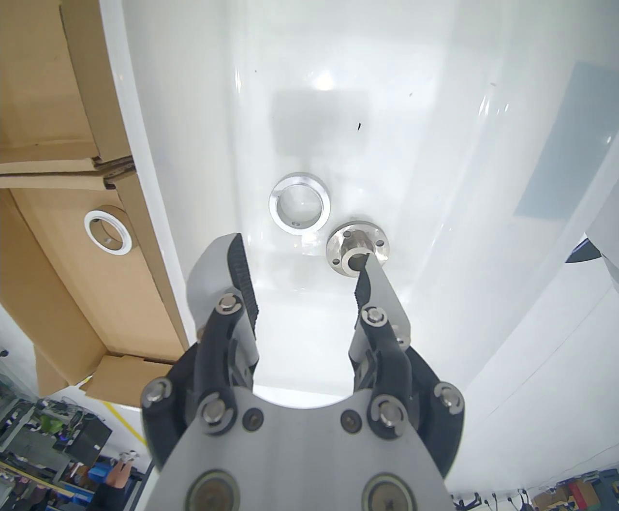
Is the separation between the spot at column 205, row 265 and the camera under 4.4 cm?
No.
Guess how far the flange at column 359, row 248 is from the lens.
Relative to the camera, the flange at column 359, row 248 sits at a depth of 18.7 cm.
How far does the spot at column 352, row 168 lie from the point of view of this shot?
Looking through the camera, the spot at column 352, row 168 is about 17.6 cm away.
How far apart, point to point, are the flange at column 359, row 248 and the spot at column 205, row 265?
As the crow flies, the flange at column 359, row 248 to the spot at column 205, row 265 is 12.3 cm.
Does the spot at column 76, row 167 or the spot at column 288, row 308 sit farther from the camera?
Checking the spot at column 76, row 167 against the spot at column 288, row 308, the farther from the camera turns out to be the spot at column 288, row 308.
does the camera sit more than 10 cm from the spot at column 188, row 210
Yes.
